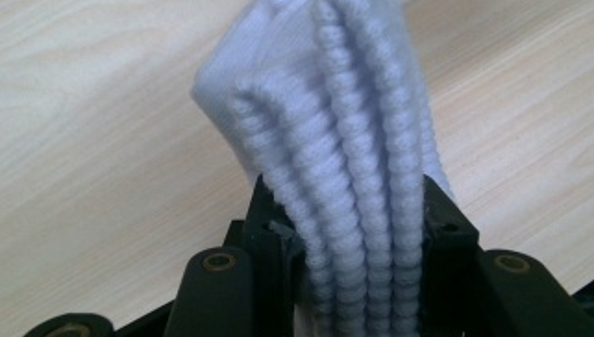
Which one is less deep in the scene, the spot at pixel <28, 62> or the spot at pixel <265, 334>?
The spot at pixel <265, 334>, by the look of it.

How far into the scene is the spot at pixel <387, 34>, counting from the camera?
2.9 inches or so.

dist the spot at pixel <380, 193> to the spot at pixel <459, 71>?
The distance is about 6.7 inches.

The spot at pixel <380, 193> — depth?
3.2 inches, roughly.

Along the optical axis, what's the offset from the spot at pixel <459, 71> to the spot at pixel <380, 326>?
Roughly -5.3 inches.

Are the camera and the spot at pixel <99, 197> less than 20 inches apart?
Yes.

